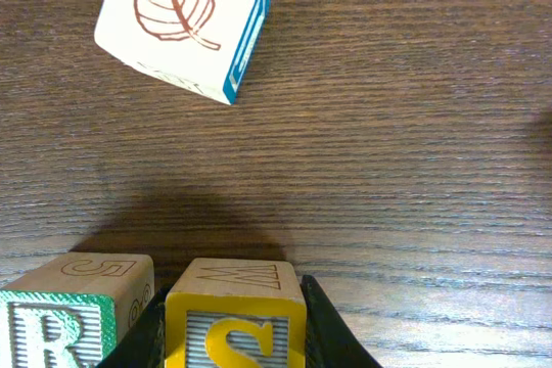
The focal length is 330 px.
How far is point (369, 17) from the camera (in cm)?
9.6
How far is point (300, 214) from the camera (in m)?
0.103
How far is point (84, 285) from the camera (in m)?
0.081
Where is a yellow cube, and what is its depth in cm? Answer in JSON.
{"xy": [235, 301], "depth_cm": 7.3}
